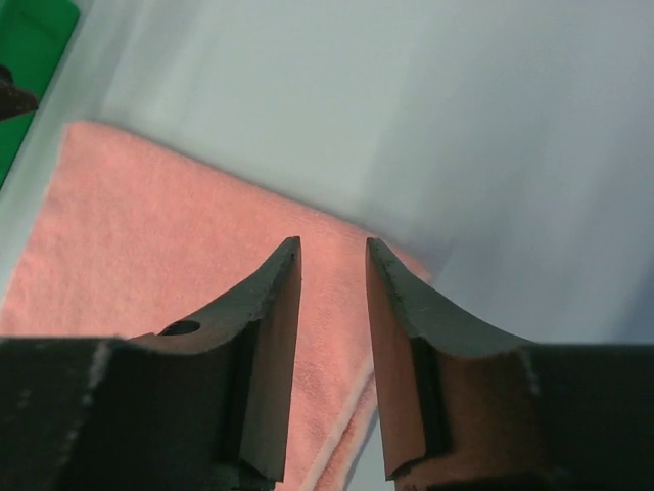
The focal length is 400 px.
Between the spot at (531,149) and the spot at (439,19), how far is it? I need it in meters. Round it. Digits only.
0.10
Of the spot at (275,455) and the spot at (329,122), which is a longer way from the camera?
spot at (329,122)
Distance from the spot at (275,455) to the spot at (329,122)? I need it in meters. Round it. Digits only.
0.21
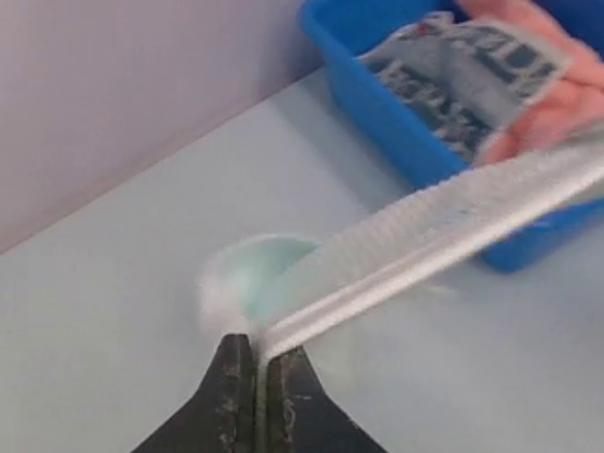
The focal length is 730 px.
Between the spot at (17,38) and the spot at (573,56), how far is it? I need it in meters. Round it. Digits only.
0.54
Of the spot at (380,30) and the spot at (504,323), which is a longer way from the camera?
spot at (380,30)
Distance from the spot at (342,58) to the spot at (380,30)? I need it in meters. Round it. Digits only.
0.14
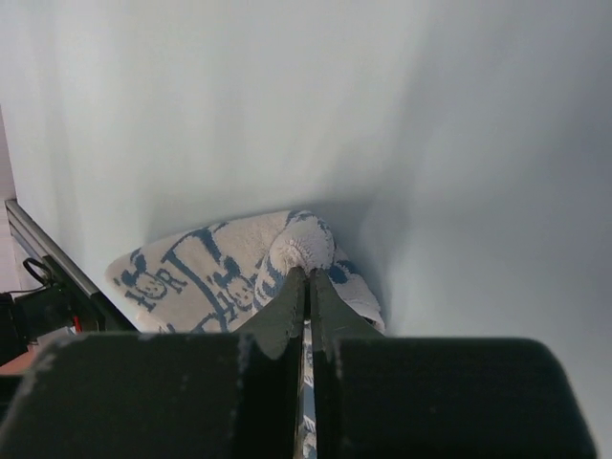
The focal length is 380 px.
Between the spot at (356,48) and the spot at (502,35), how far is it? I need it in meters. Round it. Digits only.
0.07
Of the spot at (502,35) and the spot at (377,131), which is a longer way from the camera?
spot at (377,131)
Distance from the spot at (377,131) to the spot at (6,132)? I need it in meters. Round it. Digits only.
0.70
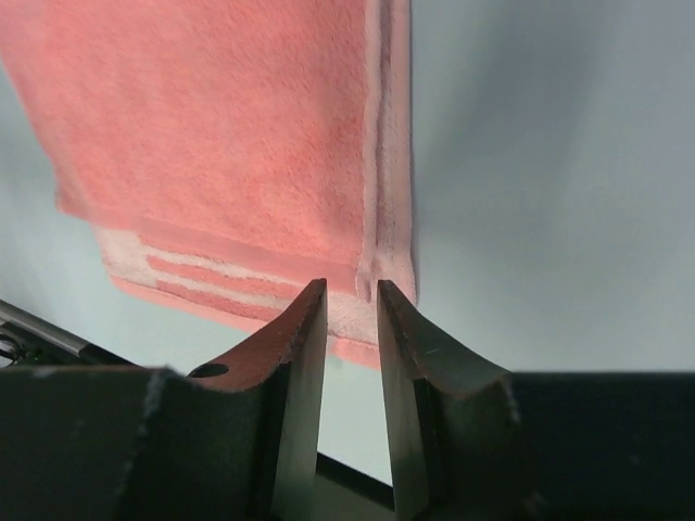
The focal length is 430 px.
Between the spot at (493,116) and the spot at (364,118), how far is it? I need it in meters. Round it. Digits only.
0.05
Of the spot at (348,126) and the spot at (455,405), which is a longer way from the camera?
spot at (348,126)
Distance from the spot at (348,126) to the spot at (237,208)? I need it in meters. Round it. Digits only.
0.08
